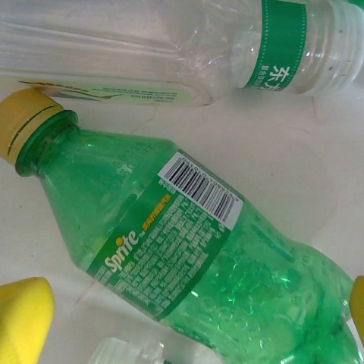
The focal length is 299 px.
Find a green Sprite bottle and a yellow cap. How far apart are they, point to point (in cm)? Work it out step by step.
Green Sprite bottle: pixel (203, 258), depth ≈ 9.5 cm
Yellow cap: pixel (17, 121), depth ≈ 10.6 cm
Difference in the image plane ≈ 8.1 cm
Depth difference = 10.6 - 9.5 = 1.1 cm
Distance = sqrt(difference in the image plane^2 + depth difference^2) = sqrt(8.1^2 + 1.1^2) = 8.2 cm
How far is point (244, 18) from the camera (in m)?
0.11
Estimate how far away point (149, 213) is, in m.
0.09
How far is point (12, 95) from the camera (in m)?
0.11
